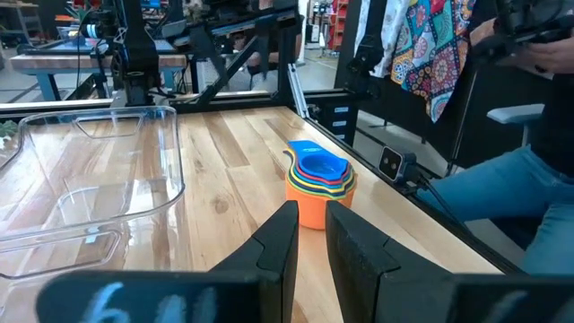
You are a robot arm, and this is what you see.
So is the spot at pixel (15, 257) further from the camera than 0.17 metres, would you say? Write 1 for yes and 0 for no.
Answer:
1
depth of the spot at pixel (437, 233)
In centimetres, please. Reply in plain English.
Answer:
From the lens, the spot at pixel (437, 233) is about 34.5 centimetres away.
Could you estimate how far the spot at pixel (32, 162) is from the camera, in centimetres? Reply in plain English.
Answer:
Along the camera's viewing axis, the spot at pixel (32, 162) is 46.2 centimetres out.
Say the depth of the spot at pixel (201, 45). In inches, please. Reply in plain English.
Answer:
The spot at pixel (201, 45) lies at roughly 15.1 inches from the camera.
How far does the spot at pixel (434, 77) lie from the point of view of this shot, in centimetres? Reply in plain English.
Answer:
The range from the camera to the spot at pixel (434, 77) is 234.9 centimetres.
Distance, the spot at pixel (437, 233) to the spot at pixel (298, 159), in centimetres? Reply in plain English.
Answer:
distance from the spot at pixel (437, 233) to the spot at pixel (298, 159) is roughly 18.8 centimetres
